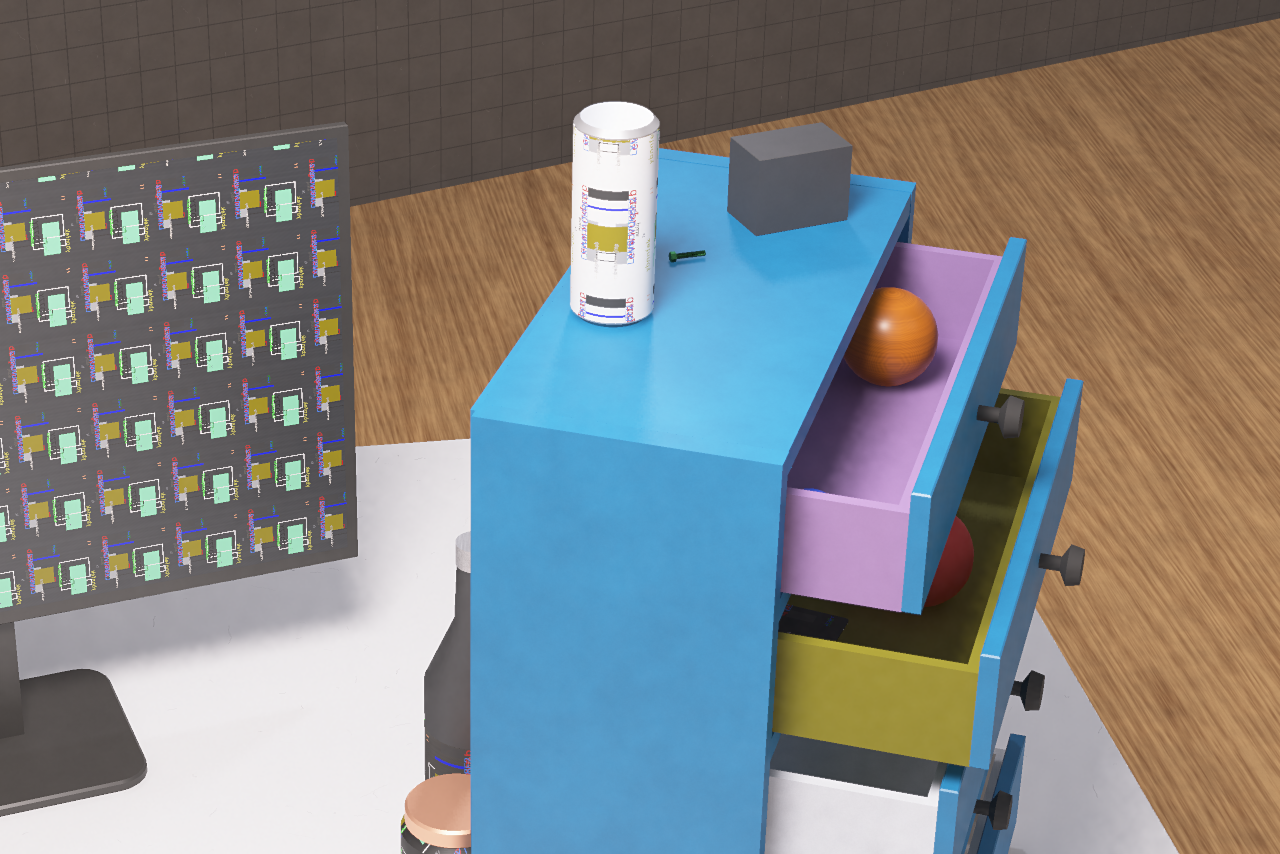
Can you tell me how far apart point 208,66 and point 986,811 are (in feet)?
9.06

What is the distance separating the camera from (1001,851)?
2.11 meters

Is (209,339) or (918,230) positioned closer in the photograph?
(209,339)

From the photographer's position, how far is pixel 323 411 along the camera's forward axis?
7.376ft

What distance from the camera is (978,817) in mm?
2101

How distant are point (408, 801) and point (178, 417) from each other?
0.39 metres

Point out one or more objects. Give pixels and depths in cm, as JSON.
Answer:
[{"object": "bolt", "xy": [676, 256], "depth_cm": 188.4}, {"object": "can", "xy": [614, 213], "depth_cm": 175.9}]

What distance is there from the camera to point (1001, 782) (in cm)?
211.4

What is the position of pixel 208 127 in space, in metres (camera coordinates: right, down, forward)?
(-0.679, -0.471, 4.498)

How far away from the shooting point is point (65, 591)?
2231 millimetres

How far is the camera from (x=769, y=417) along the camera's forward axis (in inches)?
67.06

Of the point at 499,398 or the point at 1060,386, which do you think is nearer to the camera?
the point at 499,398

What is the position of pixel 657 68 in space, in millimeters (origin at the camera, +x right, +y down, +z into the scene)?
(30, -612, 4886)

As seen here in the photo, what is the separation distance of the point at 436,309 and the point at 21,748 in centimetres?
215.6

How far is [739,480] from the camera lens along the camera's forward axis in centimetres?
166.4

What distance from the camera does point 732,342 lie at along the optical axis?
70.38 inches

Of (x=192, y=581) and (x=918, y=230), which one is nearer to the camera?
(x=192, y=581)

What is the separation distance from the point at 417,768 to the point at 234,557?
0.22m
